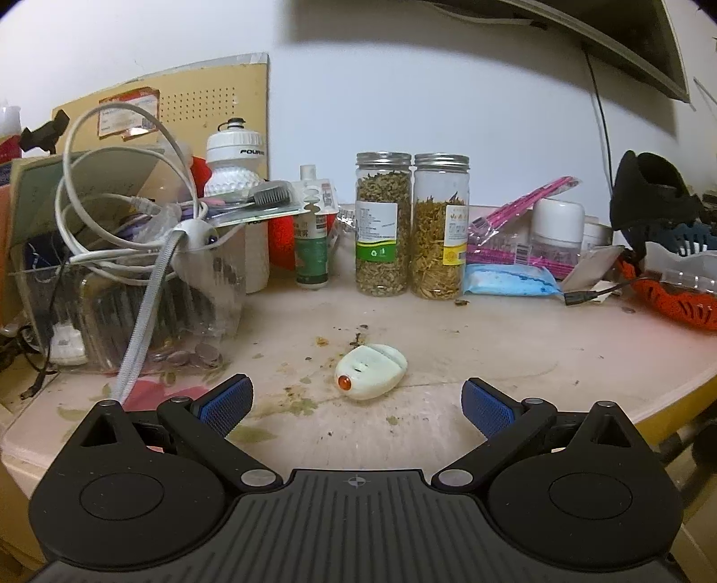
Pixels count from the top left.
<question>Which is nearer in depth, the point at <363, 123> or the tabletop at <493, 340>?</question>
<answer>the tabletop at <493, 340></answer>
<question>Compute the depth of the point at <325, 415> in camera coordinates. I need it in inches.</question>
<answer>around 6.7 in</answer>
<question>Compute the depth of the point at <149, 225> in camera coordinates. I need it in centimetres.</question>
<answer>around 23.3 cm</answer>
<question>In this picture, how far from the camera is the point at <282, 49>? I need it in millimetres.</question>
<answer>around 388 mm</answer>
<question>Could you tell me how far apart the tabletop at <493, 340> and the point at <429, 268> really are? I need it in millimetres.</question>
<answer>around 109 mm</answer>
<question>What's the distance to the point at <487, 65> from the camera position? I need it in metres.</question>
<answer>around 0.424 m</answer>
